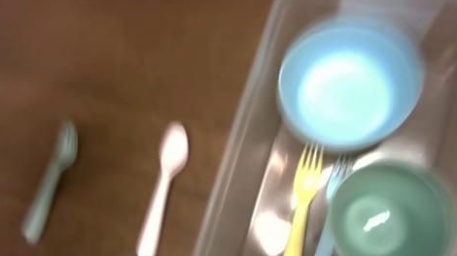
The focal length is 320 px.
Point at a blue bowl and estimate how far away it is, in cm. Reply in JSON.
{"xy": [350, 83], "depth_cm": 32.5}
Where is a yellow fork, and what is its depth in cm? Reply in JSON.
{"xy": [297, 222], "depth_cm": 33.3}
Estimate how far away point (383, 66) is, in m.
0.302
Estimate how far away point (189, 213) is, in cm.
36.6
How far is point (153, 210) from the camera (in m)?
0.368
